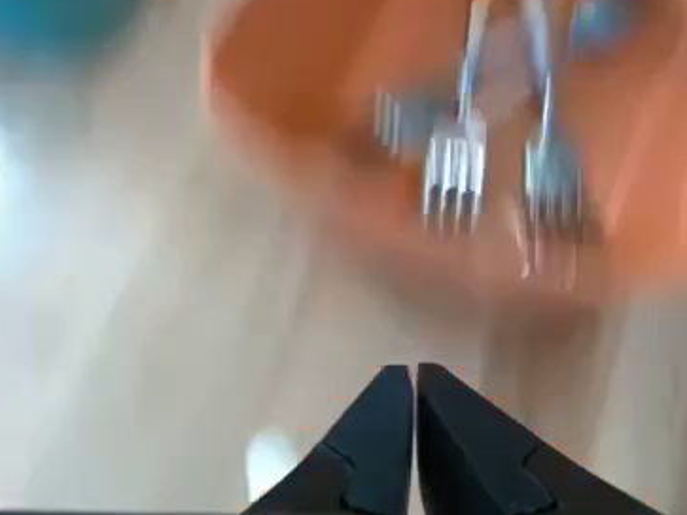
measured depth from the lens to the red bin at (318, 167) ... 24.0 centimeters
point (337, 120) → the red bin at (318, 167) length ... 2.2 centimeters
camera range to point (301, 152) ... 23.6 centimeters
